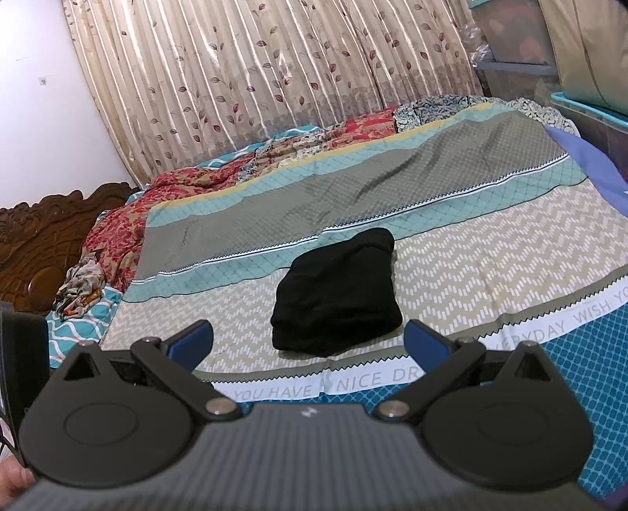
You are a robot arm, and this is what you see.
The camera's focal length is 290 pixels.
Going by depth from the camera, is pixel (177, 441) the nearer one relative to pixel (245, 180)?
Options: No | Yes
Yes
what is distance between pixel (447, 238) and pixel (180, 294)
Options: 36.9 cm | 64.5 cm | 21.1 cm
64.5 cm
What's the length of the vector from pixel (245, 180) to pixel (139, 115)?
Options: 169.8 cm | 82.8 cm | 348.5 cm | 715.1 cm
82.8 cm
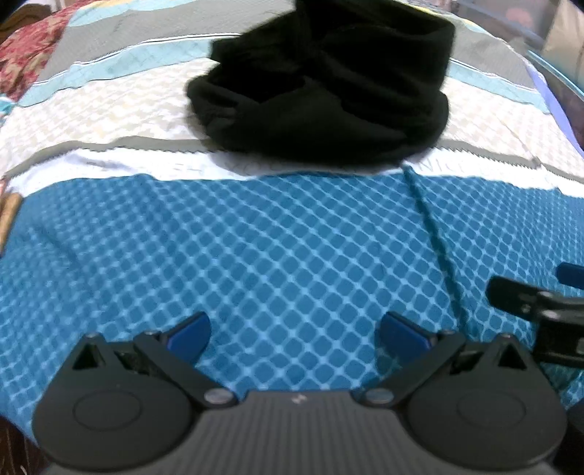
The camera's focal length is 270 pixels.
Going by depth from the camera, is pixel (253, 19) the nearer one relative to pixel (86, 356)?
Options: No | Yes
No
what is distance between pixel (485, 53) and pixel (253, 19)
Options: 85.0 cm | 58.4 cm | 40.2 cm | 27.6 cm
58.4 cm
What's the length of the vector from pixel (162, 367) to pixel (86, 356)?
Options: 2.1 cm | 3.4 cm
3.4 cm
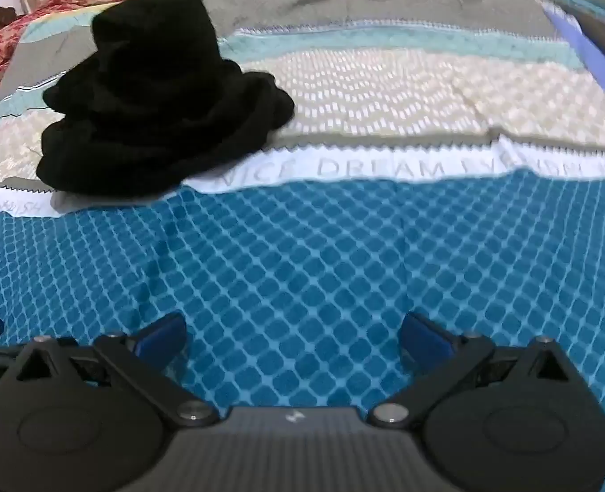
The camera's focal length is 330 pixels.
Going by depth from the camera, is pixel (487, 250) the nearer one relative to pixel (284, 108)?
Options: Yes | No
Yes
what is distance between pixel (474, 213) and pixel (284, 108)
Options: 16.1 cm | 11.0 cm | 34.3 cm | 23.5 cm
16.1 cm
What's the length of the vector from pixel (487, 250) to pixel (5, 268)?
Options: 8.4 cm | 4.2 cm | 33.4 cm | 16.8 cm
33.4 cm
